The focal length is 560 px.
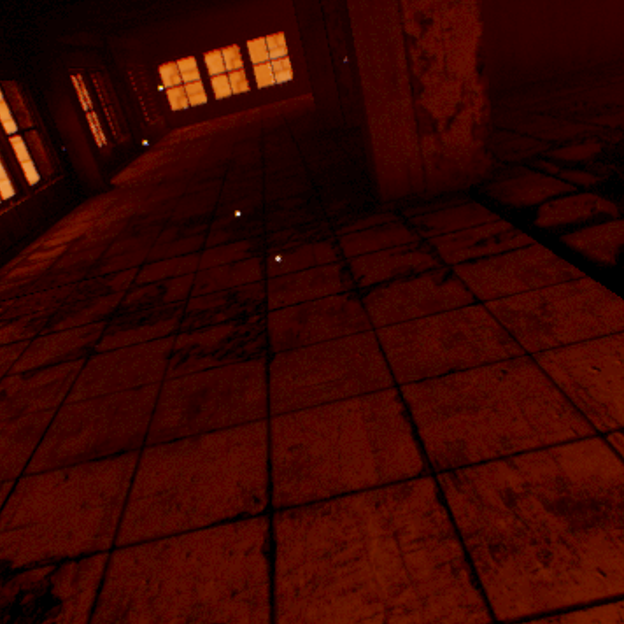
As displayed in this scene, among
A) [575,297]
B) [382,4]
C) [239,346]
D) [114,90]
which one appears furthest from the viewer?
[114,90]

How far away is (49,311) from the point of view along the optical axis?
4383 mm

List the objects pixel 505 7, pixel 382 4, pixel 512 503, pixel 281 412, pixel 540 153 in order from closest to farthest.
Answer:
pixel 512 503
pixel 281 412
pixel 382 4
pixel 540 153
pixel 505 7

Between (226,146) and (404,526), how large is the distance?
10487 millimetres

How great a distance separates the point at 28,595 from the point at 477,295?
7.69ft

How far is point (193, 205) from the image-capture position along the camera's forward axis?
6730mm

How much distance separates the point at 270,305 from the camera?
11.3 feet

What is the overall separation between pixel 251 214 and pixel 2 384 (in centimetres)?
300

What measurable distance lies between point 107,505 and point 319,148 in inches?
277

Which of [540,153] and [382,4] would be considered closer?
[382,4]

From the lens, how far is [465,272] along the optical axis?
322 cm

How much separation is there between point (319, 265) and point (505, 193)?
5.09 feet

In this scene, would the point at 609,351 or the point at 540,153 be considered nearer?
the point at 609,351

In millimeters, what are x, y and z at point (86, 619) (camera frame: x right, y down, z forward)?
(-670, 917, 1634)

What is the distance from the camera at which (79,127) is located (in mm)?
8896

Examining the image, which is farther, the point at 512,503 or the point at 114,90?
the point at 114,90

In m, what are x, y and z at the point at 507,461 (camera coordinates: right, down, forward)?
(0.64, 0.49, 1.82)

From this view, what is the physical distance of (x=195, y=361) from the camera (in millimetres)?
2997

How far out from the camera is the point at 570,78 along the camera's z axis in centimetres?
864

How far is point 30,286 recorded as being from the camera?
5.18 metres

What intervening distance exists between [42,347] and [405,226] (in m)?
2.68

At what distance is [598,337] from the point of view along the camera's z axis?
234cm

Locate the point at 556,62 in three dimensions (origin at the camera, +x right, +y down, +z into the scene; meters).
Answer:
(3.89, -3.96, 9.10)
